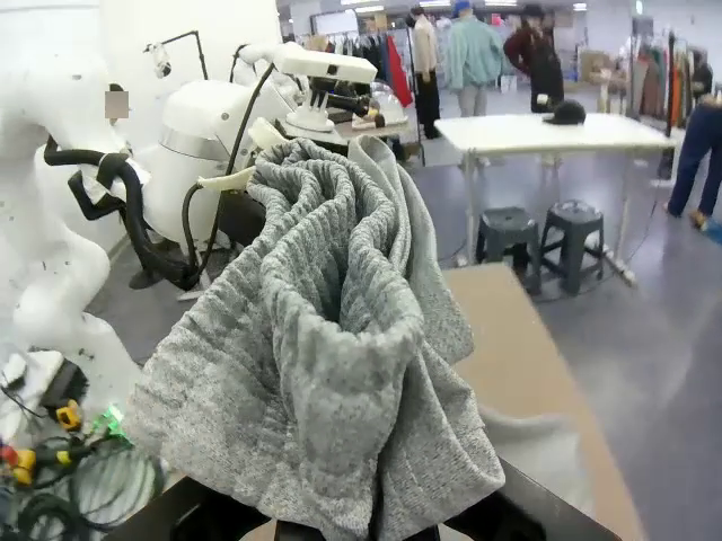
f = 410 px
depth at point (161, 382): 0.1 m.
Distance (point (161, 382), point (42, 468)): 1.0 m.
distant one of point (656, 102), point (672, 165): Point (656, 102).
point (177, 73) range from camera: 2.1 m.
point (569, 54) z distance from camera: 5.2 m.
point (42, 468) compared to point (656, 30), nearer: Point (42, 468).
